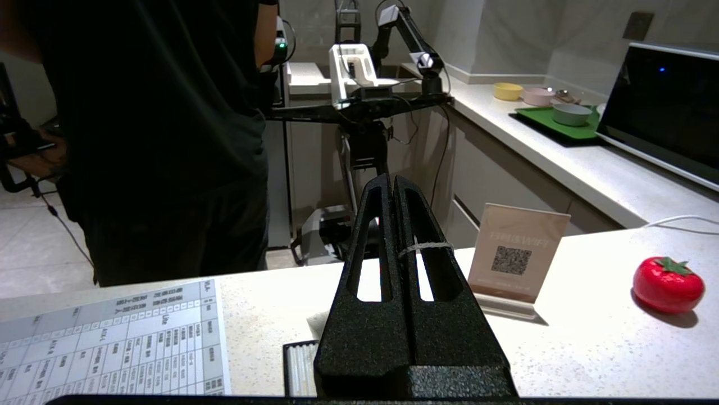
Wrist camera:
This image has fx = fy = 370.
How long would a straight line from pixel (x=303, y=17) to pixel (x=206, y=205) be (meters)? Answer: 1.40 metres
depth of pixel (x=226, y=145)
Measure in meters. Answer: 0.63 metres
Is the printed sheet at (x=112, y=337) further away from the camera than pixel (x=533, y=201)? If it isn't there, say "None". Answer: no
